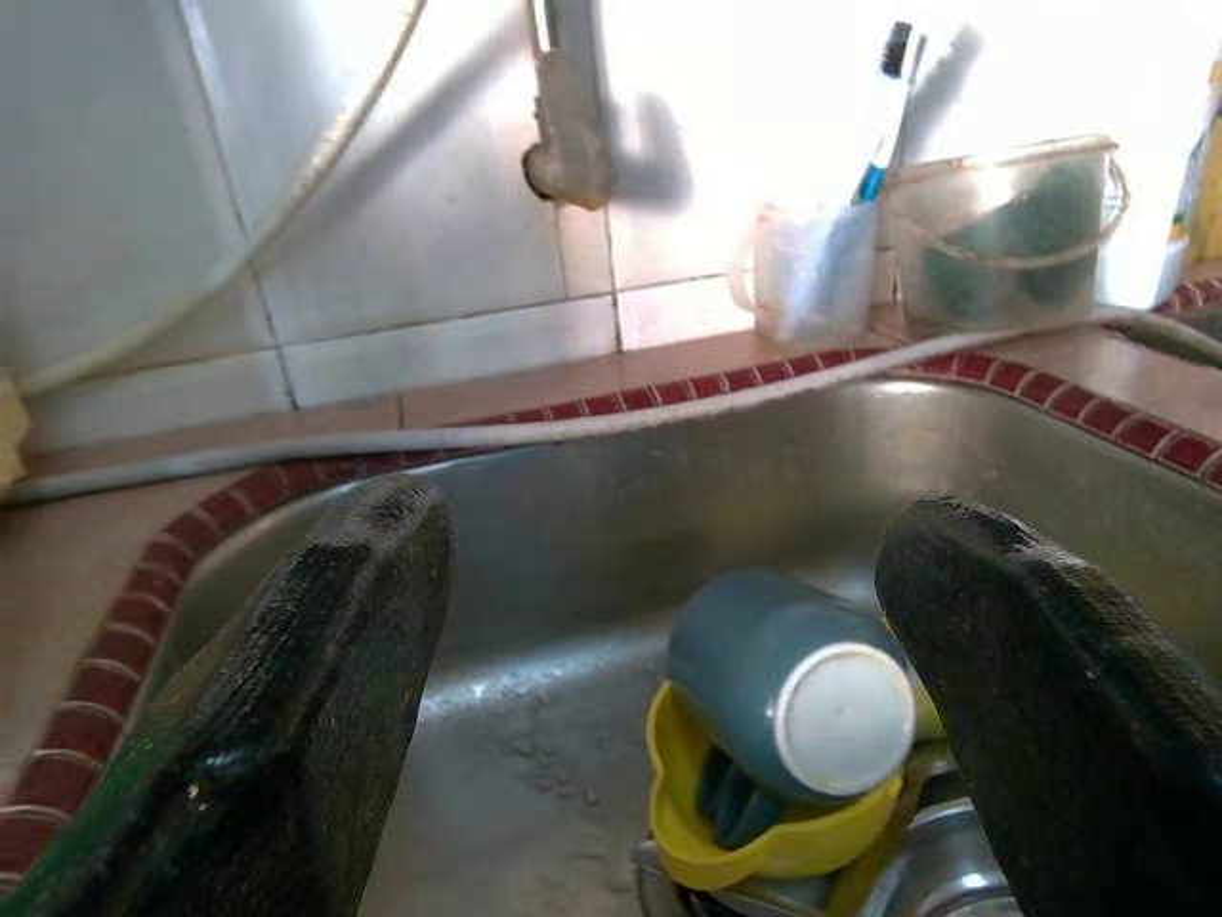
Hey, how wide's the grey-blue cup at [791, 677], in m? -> 0.072 metres
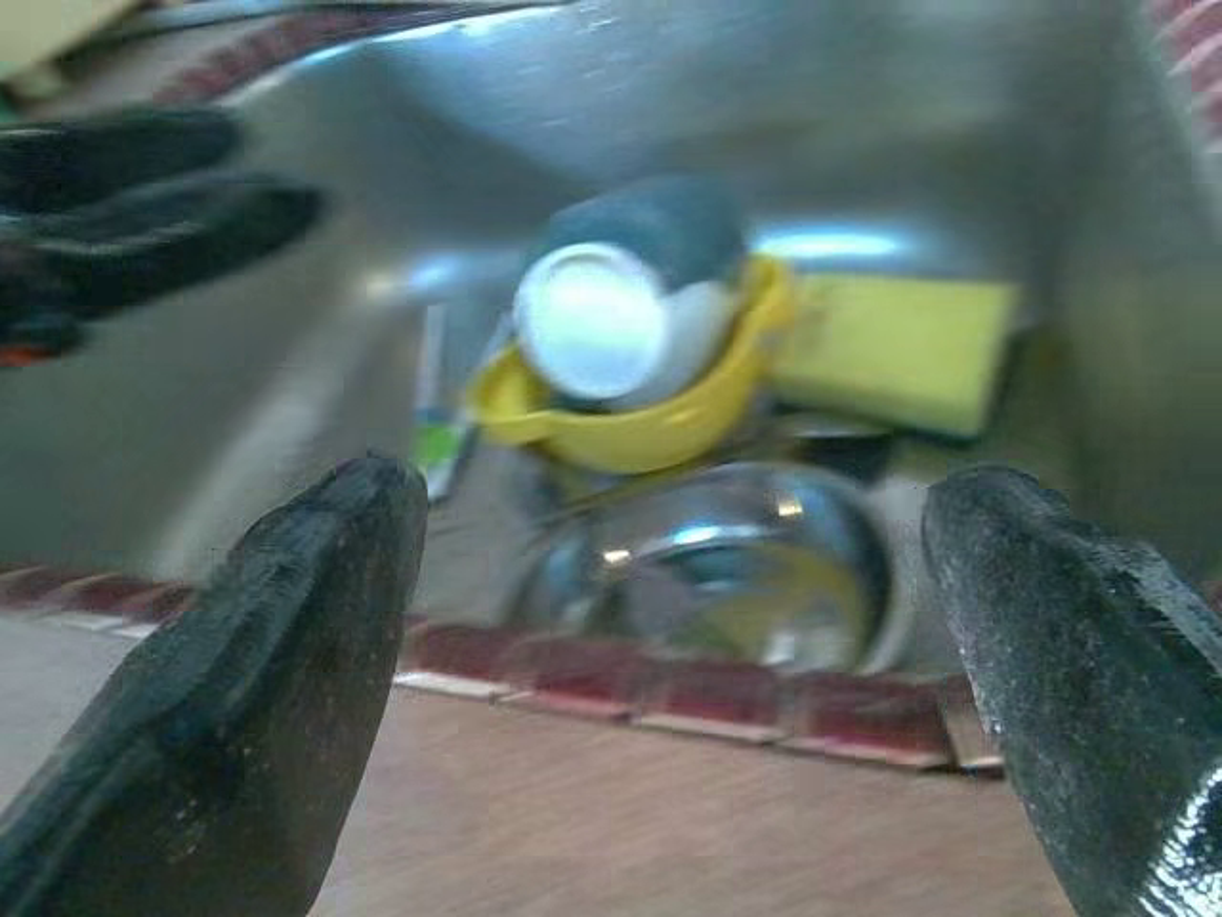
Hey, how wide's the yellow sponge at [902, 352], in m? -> 0.082 metres
